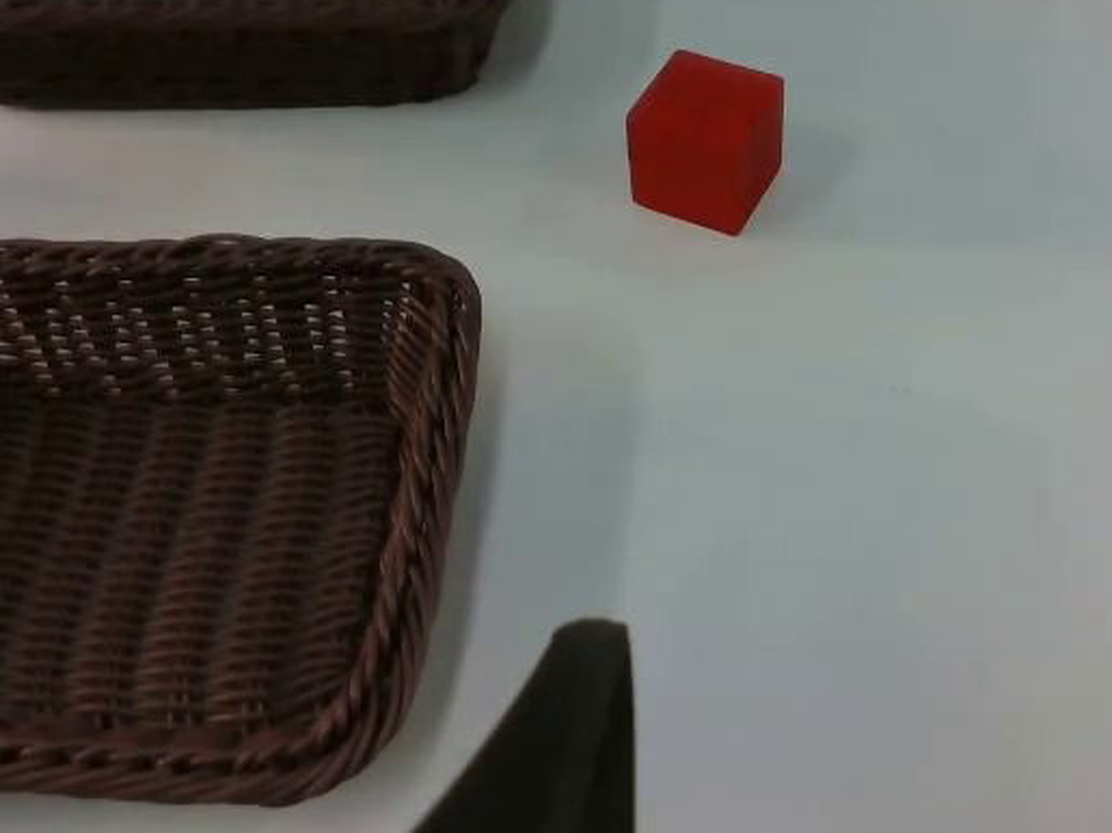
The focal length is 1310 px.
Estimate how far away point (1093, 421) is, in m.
0.47
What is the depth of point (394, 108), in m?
0.60
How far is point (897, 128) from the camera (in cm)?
58.1
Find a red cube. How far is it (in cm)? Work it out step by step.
Location: (707, 141)
Edges: (681, 220), (726, 62)
Size in pixels = √((726 - 681)² + (220 - 62)²) = 164 px
Real size ≈ 6.7 cm
Distance from the camera = focal length × real size / size in pixels = 1310 × 6.7 / 164 = 53.5 cm
